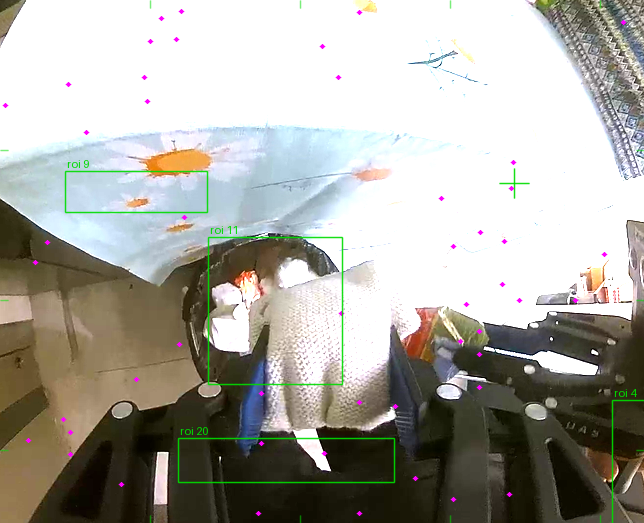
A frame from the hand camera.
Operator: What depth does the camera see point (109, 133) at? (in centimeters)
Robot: 6.5 centimeters
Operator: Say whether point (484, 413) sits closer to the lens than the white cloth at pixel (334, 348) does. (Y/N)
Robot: Y
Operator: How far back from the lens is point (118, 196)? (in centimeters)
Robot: 11.0 centimeters
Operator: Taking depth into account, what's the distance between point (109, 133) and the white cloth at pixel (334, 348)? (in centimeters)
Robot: 9.6 centimeters
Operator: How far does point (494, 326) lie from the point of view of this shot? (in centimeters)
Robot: 17.5 centimeters
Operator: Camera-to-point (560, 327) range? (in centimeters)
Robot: 15.4 centimeters
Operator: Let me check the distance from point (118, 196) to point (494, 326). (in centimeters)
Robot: 22.8 centimeters
